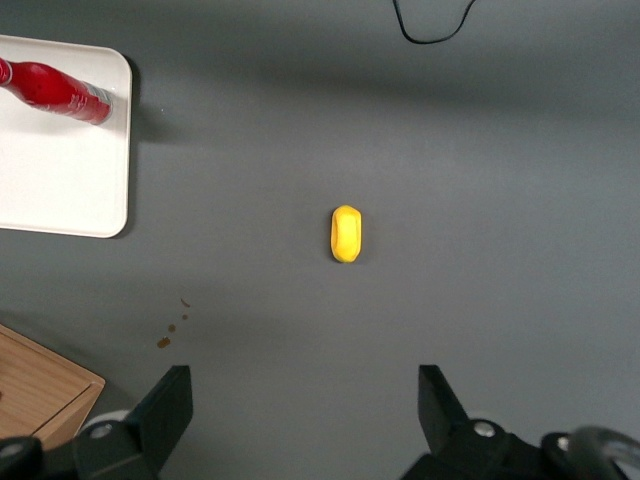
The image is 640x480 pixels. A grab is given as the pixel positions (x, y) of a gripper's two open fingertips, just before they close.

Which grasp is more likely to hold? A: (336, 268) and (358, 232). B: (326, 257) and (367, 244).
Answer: B

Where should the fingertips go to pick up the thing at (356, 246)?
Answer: [[325, 233], [365, 232]]

